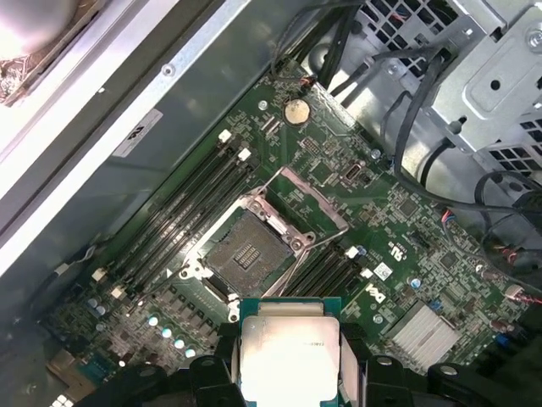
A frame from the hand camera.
camera-to-black square socket at (x=249, y=249) distance (centimeters): 28.1
3D dist the green motherboard at (x=406, y=255) to point (x=347, y=185) (centimeters): 8.1
distance from camera to the thin grey metal load plate at (x=317, y=197) (centimeters): 28.3
range to point (x=347, y=185) (centimeters): 28.3
spatial distance the thin grey metal load plate at (x=317, y=197) to the black square socket at (x=249, y=249) (centimeters): 7.1
farther-by point (x=541, y=184) vs point (x=40, y=169) (centimeters): 14.5
point (x=185, y=242) vs point (x=299, y=305) closest: point (x=299, y=305)
